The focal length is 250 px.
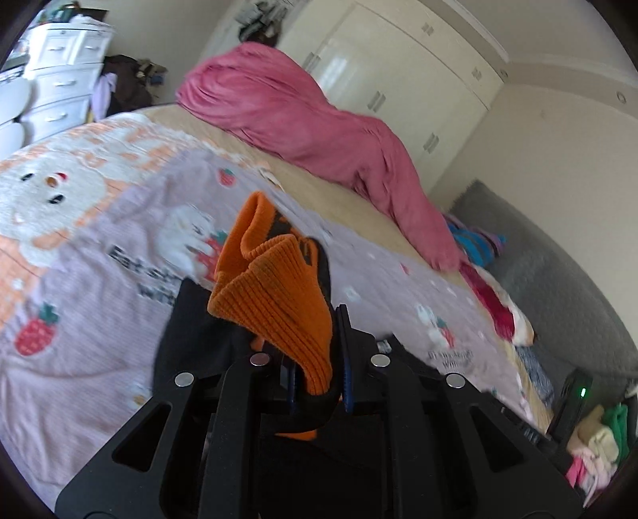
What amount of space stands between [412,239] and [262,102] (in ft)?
3.013

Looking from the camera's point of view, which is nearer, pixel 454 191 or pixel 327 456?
pixel 327 456

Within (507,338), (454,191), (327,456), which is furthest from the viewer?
(454,191)

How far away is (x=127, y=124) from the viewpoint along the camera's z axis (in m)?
0.485

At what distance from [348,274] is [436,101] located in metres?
2.715

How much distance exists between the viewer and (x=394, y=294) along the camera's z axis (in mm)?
589

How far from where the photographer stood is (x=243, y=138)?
94.2 centimetres

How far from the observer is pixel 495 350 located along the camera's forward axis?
2.168ft

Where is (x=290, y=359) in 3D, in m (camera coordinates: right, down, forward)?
(-0.010, 0.036, 0.078)

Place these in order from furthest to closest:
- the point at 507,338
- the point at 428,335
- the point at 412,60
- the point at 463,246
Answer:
the point at 412,60, the point at 463,246, the point at 507,338, the point at 428,335

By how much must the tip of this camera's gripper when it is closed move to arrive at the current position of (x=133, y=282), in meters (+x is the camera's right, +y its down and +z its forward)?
(-0.224, -0.001, 0.103)

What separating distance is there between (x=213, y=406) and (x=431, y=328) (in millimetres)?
605

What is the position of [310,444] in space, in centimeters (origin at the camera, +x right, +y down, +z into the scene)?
(-1.0, 20.5, 20.8)

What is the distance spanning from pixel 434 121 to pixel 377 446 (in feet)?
9.781

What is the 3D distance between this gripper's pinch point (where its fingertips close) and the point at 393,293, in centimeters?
49.7

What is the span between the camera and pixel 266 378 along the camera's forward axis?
0.242 feet

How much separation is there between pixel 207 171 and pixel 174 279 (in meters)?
0.326

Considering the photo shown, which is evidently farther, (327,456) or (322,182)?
(322,182)

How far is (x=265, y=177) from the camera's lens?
0.722 meters

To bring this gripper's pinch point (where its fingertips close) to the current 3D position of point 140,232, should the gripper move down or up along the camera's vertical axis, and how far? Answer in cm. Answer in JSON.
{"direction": "up", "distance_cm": 6.5}

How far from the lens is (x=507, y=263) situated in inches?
52.47

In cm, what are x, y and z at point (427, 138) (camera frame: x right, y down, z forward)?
(124.9, -134.1, 242.3)

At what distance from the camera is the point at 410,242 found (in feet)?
3.635

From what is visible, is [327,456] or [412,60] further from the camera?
[412,60]

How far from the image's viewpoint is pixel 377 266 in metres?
0.658

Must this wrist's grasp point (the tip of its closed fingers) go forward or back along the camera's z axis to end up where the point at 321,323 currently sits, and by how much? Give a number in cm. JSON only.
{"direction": "back", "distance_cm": 4.5}

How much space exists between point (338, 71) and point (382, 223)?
1.935 metres
